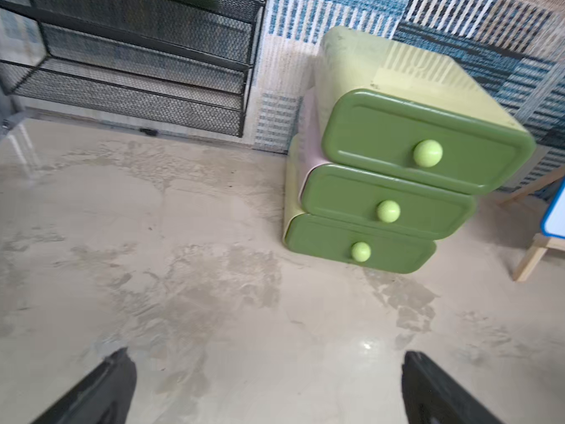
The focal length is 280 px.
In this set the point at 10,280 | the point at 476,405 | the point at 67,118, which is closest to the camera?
the point at 476,405

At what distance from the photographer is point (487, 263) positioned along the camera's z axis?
0.486 metres

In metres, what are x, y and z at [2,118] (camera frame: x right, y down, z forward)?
(-0.476, -0.150, 0.451)

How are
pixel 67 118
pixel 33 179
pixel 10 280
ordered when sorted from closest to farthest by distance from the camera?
1. pixel 10 280
2. pixel 33 179
3. pixel 67 118

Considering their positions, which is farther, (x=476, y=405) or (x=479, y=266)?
(x=479, y=266)

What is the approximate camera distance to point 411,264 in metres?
0.395

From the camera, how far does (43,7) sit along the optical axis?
15.29 inches

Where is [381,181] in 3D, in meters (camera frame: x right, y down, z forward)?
(0.101, -0.029, 0.291)

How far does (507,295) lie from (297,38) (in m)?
0.501

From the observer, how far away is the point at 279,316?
1.083 ft

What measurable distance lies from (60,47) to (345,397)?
2.004ft

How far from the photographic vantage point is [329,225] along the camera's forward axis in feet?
1.133

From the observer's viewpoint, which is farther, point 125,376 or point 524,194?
point 524,194

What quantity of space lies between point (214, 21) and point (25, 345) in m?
0.444

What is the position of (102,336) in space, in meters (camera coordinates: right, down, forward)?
(-0.177, 0.113, 0.269)

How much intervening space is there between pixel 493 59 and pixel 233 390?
2.069 ft

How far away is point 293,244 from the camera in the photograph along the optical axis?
37.7cm

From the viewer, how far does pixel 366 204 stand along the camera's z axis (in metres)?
0.314

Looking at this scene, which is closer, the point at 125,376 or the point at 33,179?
the point at 125,376

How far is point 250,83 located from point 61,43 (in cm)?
30.3

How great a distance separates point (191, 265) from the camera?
34.5 cm

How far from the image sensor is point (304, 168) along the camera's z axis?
320mm

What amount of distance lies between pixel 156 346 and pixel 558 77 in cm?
78.1
